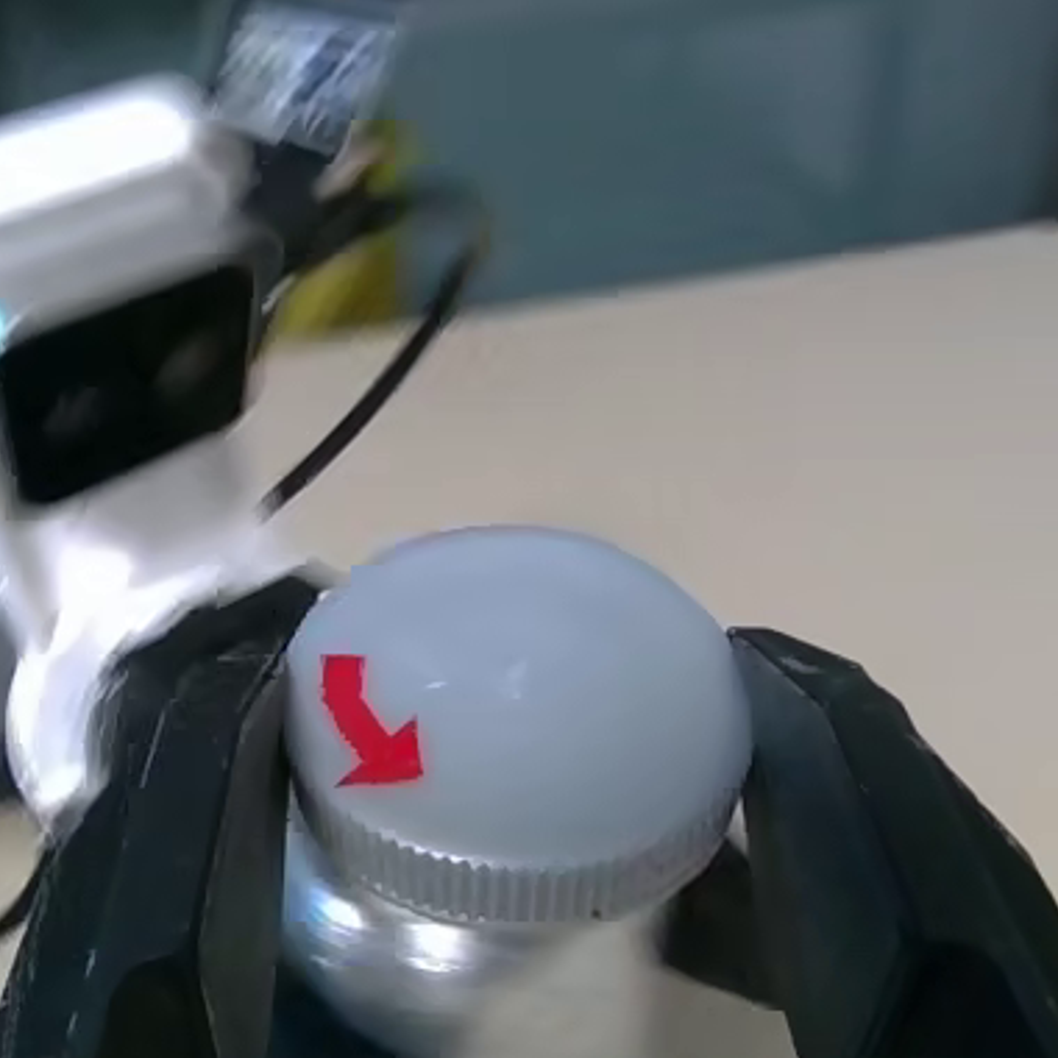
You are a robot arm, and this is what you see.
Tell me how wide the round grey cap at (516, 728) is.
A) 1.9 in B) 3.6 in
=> A
